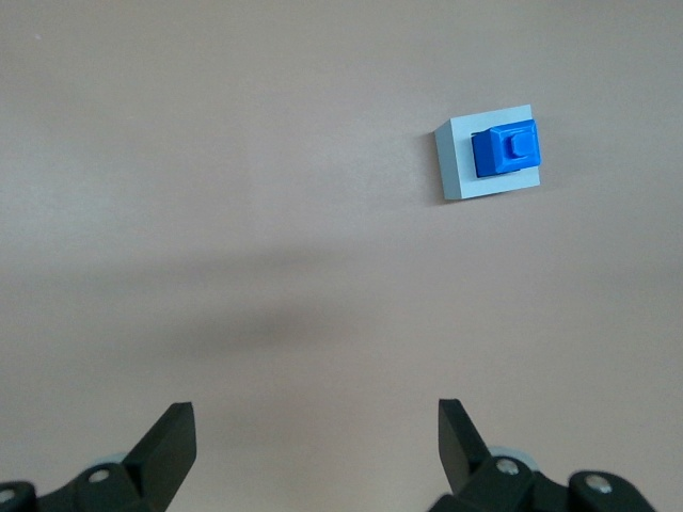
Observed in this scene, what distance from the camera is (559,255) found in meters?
0.546

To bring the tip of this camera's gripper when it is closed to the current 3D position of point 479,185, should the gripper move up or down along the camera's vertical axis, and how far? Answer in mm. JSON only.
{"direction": "up", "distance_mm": 135}

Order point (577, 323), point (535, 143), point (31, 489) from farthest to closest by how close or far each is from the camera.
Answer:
point (577, 323) > point (535, 143) > point (31, 489)

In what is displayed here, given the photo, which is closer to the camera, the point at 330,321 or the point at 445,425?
the point at 445,425

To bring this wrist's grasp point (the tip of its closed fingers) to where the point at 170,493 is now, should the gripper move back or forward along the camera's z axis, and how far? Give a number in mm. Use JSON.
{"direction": "back", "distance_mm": 37}

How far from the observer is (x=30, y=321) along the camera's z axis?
1.802 feet

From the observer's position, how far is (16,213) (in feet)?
1.760

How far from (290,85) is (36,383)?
0.529 m

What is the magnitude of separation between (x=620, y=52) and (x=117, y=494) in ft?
2.198

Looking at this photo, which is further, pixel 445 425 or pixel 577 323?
pixel 577 323

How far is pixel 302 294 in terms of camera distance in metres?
0.549

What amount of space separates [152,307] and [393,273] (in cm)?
32.6

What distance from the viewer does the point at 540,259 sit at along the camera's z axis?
546 millimetres

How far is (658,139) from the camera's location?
533 mm

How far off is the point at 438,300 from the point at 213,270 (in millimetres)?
301

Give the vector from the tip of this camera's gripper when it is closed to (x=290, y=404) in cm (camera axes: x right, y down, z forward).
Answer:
(-6.6, 15.0, 40.7)

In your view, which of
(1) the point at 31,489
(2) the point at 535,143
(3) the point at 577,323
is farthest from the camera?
(3) the point at 577,323

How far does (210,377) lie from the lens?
0.557 meters

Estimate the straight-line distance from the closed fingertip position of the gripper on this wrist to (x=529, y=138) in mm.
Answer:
372

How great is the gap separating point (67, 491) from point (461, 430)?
0.097 m

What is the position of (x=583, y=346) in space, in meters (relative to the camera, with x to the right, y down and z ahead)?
(0.324, 0.122, 0.557)

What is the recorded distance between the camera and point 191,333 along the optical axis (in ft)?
1.811

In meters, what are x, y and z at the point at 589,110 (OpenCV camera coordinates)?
(0.316, -0.190, 0.529)

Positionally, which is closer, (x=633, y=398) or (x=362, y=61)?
(x=362, y=61)

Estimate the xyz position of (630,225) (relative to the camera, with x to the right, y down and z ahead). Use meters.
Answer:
(0.378, -0.041, 0.543)

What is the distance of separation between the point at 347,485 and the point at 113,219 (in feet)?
1.588

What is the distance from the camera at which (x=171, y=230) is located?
1.774ft
